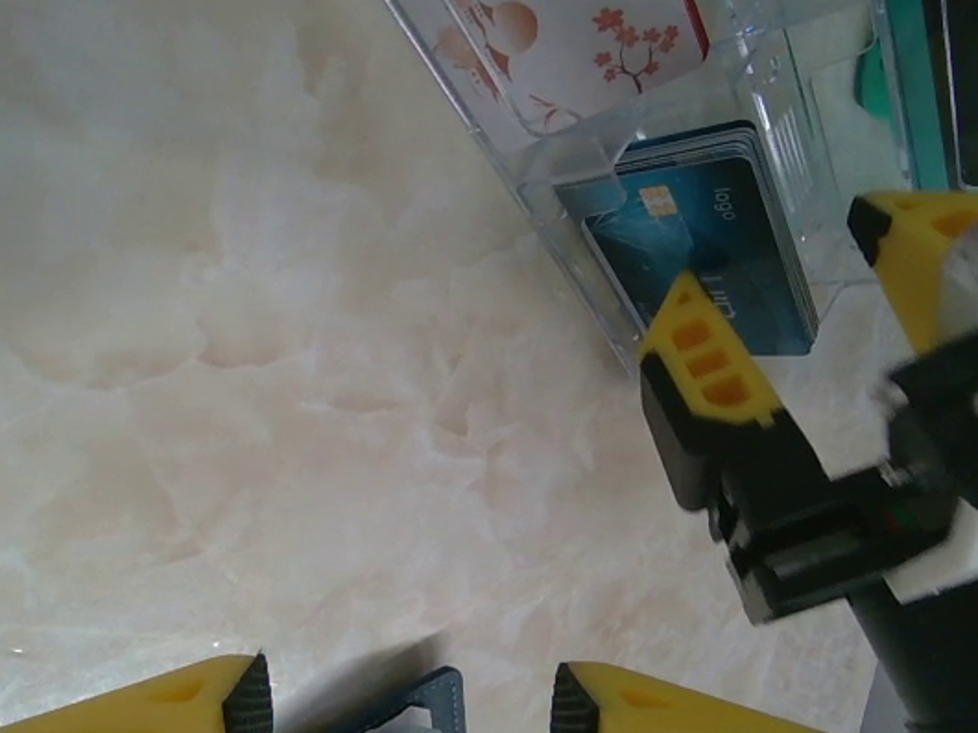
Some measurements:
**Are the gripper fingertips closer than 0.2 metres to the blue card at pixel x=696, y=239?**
Yes.

